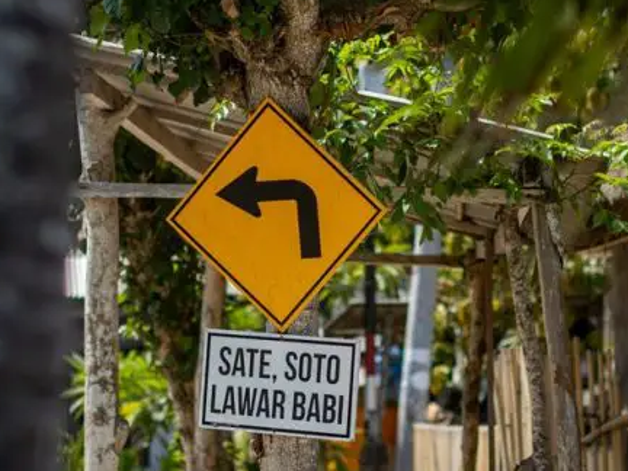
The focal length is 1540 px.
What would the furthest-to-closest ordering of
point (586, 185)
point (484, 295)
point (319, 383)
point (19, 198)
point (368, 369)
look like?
point (368, 369), point (484, 295), point (586, 185), point (319, 383), point (19, 198)

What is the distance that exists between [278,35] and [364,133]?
1028mm

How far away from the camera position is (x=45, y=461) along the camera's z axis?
280 centimetres

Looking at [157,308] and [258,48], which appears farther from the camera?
[157,308]

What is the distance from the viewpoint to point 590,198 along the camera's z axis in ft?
31.0

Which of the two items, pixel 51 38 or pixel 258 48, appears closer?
pixel 51 38

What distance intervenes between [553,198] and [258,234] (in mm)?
2838

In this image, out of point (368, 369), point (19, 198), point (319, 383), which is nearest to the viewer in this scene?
point (19, 198)

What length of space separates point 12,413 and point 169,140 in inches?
326

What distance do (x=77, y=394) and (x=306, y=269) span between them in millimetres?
11415

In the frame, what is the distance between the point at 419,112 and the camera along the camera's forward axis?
8.24m

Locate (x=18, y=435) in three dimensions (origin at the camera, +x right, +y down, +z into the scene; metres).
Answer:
(-0.52, 0.35, 2.71)

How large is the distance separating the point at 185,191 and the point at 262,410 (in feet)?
7.44

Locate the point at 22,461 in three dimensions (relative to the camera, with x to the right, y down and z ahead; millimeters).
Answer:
(-515, 400, 2714)

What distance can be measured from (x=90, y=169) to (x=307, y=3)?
3053 millimetres

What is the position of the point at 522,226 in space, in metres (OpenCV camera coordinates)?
(1.35, -0.06, 9.99)

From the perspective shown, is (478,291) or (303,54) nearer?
(303,54)

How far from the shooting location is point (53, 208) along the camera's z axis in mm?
2853

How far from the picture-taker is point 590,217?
1109cm

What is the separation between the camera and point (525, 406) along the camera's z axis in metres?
11.2

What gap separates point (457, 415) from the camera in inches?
970

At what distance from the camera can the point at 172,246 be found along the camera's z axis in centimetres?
1297

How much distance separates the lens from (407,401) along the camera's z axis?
56.7 feet
